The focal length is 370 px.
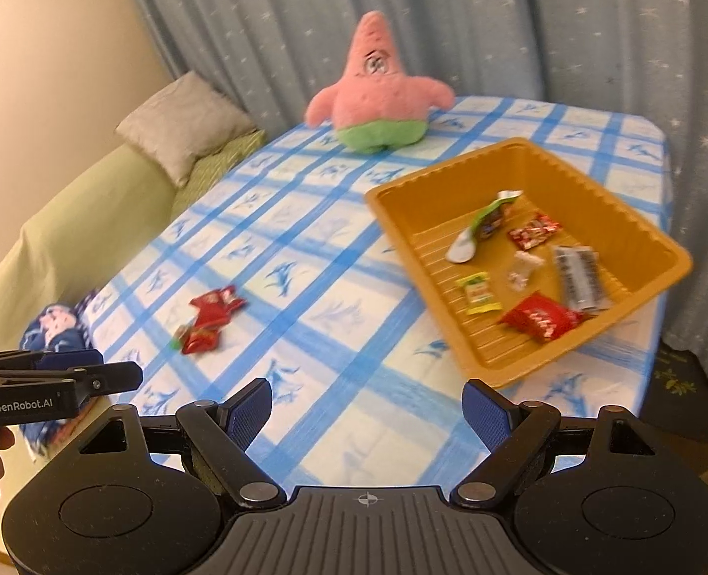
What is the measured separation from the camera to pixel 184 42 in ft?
4.011

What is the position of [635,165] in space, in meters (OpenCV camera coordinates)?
(0.398, -0.178, 0.399)

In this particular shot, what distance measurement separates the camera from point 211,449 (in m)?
0.070

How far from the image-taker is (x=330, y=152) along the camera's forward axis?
684 millimetres

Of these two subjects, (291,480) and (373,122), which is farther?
(373,122)

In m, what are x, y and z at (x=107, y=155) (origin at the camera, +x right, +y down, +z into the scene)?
(-1.035, -0.555, 1.240)

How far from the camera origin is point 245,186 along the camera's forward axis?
2.297 feet

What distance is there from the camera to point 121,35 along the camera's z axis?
3.854 feet

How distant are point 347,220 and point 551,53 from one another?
0.589 meters

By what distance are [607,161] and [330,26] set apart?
797mm

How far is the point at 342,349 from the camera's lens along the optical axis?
0.349 meters

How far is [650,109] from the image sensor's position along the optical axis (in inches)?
19.29

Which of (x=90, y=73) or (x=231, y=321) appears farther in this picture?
(x=90, y=73)

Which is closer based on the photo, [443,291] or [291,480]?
[291,480]

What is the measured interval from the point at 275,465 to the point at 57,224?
4.448 ft

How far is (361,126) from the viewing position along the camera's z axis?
1.836ft

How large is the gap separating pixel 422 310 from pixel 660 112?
65.1 centimetres
